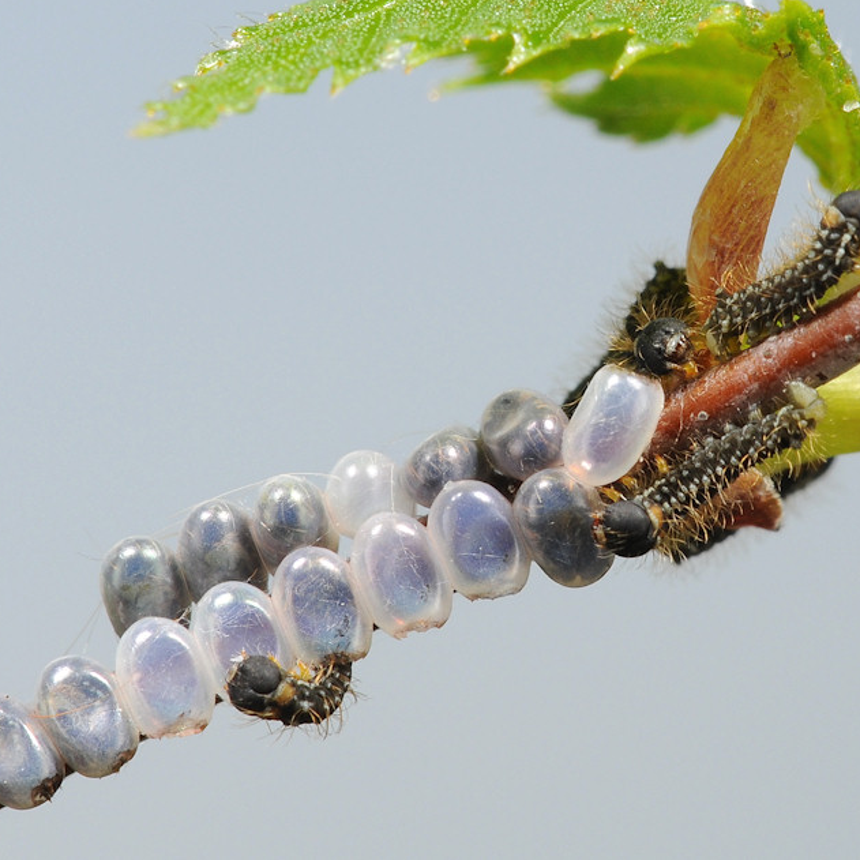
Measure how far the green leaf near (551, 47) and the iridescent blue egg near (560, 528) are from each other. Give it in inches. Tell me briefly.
Somewhere around 0.3 in.

